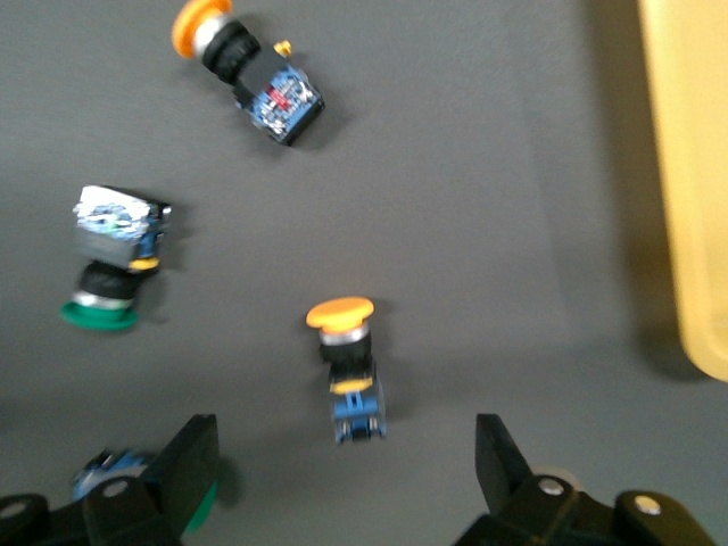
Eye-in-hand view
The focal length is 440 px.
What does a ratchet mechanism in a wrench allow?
Turning a fastener without repositioning the wrench

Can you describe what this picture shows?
Several push-button switches with coloured caps lie scattered on a grey surface beside a yellow tray, with black gripper fingers at the bottom edge.

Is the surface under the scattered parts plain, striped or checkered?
Plain

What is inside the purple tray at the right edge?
The tray is yellow, and no contents are visible.

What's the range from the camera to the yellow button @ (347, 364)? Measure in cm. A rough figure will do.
That's 25 cm.

